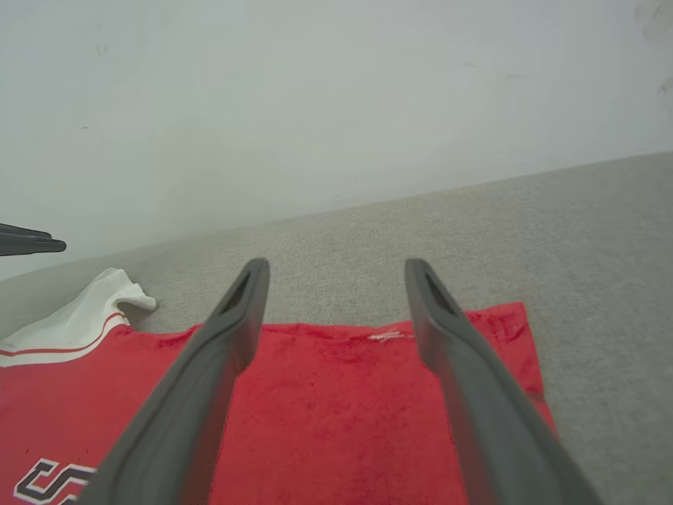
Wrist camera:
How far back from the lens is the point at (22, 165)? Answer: It's roughly 607 mm from the lens.
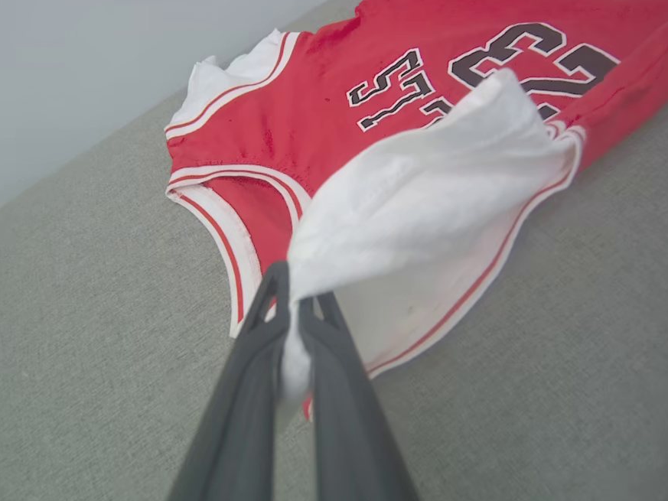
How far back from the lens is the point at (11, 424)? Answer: It's roughly 224 mm from the lens.
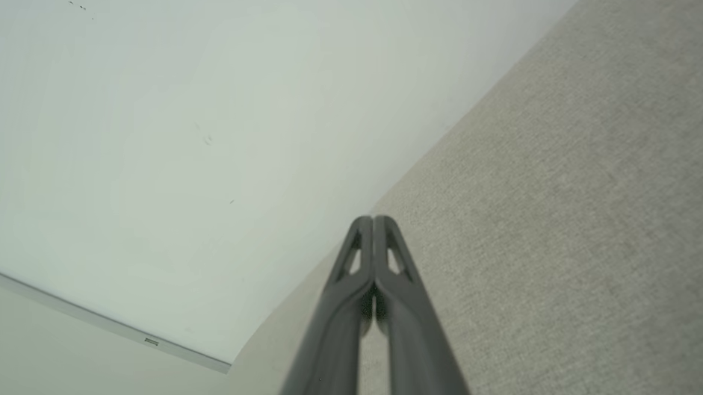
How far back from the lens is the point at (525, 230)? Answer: It's roughly 222 mm from the lens.
